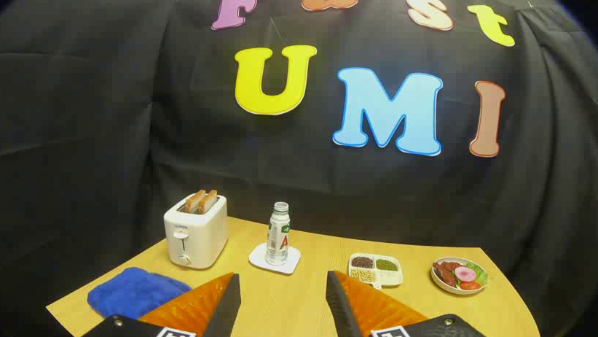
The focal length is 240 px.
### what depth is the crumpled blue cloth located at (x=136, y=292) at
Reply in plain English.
It's roughly 0.361 m from the lens.

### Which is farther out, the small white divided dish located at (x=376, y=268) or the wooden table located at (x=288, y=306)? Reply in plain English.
The small white divided dish is further.

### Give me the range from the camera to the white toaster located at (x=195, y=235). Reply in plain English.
The camera is 0.574 m from the white toaster located at (x=195, y=235).

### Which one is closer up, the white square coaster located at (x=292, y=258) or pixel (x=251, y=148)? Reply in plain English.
The white square coaster located at (x=292, y=258) is nearer the lens.

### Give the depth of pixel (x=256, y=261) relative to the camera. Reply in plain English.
I'd say 0.706 m.

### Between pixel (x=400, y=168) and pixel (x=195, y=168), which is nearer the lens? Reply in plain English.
Looks like pixel (x=400, y=168).

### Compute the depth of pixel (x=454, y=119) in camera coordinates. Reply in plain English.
Around 0.823 m.

